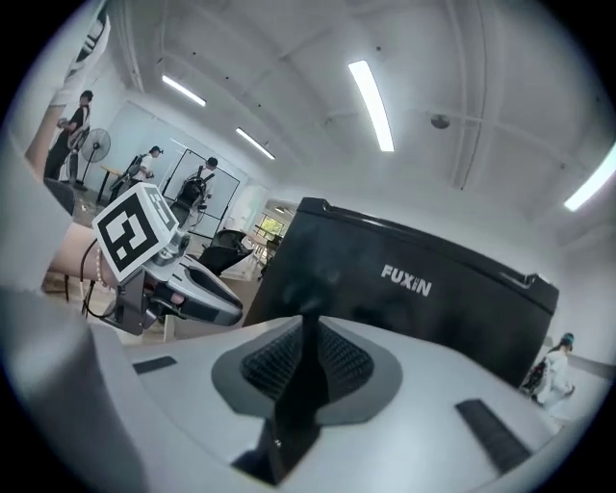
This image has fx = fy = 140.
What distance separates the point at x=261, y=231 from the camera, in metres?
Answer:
The point at x=261, y=231 sits about 5.40 m away.
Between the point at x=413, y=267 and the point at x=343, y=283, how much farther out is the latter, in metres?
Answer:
by 0.04 m
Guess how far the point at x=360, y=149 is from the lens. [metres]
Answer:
Estimated at 2.99 m.
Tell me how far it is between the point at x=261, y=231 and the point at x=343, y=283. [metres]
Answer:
5.60 m
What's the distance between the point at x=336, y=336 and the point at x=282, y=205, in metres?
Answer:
About 5.46 m apart.
